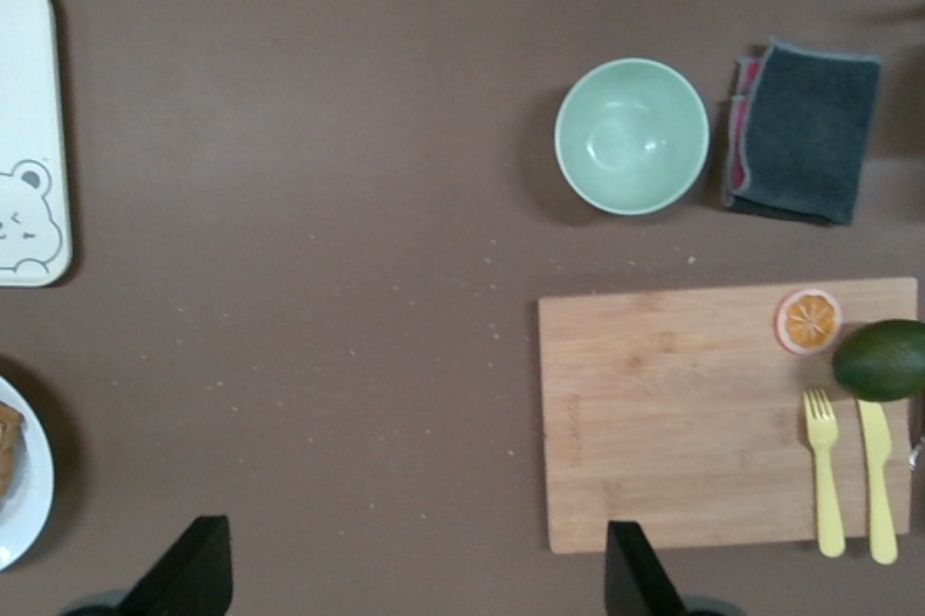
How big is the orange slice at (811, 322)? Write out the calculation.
Real span ≈ 5.6 cm
Opposite edges: (777, 322), (841, 322)
Span in pixels = 841 - 777 = 64 px
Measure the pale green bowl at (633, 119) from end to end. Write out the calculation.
Real span ≈ 12.0 cm
Opposite edges: (631, 58), (631, 213)
Span in pixels = 213 - 58 = 155 px
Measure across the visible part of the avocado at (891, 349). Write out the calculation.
Real span ≈ 6.5 cm
Opposite edges: (891, 319), (891, 400)
Span in pixels = 400 - 319 = 81 px
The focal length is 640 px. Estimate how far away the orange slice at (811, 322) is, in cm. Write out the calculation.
Distance = focal length × real span / span in pixels = 640 × 5.6 / 64 = 56.0 cm
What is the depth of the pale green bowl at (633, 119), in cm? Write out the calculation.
Distance = focal length × real span / span in pixels = 640 × 12.0 / 155 = 49.5 cm
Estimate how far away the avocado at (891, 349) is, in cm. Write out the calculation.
Distance = focal length × real span / span in pixels = 640 × 6.5 / 81 = 51.4 cm
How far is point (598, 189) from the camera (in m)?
0.532
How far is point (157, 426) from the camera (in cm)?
59.5
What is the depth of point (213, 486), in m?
0.602
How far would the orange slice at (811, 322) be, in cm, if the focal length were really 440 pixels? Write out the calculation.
Distance = focal length × real span / span in pixels = 440 × 5.6 / 64 = 38.5 cm
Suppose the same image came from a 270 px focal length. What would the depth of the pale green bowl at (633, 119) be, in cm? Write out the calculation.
Distance = focal length × real span / span in pixels = 270 × 12.0 / 155 = 20.9 cm
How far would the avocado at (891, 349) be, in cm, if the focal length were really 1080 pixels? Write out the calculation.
Distance = focal length × real span / span in pixels = 1080 × 6.5 / 81 = 86.7 cm
